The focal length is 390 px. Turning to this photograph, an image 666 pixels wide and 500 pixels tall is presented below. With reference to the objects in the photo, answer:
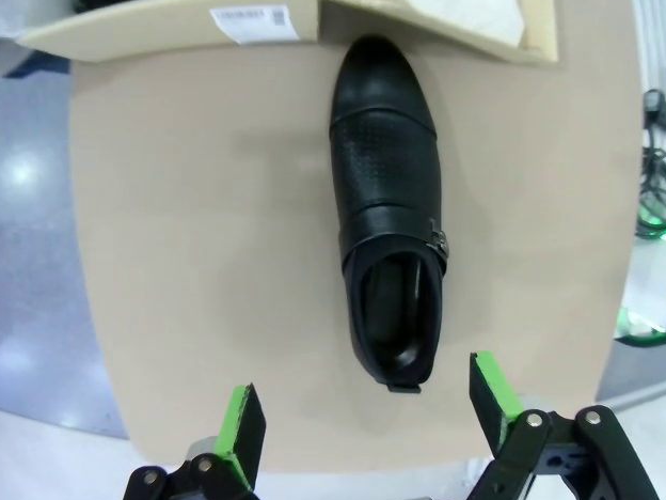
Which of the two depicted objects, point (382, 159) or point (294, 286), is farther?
point (294, 286)

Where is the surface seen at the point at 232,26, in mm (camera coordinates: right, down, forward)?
(-70, -154, 231)

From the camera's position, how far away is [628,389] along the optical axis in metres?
1.576

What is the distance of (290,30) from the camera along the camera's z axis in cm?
25.0

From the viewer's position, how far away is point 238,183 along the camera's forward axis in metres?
0.325

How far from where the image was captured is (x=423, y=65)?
1.001 feet

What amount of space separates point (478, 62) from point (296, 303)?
0.279m

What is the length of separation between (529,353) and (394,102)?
30.7 centimetres

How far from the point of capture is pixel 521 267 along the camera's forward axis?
358 millimetres

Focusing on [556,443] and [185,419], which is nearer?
[556,443]

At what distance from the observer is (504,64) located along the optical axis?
12.03 inches

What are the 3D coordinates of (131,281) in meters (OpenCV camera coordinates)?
(-0.197, 0.030, 0.344)

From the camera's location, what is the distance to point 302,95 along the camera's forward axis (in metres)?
0.308

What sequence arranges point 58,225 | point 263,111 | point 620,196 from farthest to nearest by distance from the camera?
1. point 58,225
2. point 620,196
3. point 263,111

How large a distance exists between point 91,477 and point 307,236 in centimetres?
224.4

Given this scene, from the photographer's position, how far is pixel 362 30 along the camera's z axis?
0.966 ft

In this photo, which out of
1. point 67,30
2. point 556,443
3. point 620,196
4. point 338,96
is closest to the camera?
point 556,443

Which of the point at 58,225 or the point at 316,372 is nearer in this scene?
the point at 316,372

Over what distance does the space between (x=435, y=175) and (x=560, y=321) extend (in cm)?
23.8

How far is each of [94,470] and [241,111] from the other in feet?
7.261

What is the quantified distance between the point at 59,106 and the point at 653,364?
10.088 ft

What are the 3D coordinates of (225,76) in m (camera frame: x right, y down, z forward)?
(-0.092, -0.148, 0.300)

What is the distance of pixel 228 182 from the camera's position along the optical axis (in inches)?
12.77
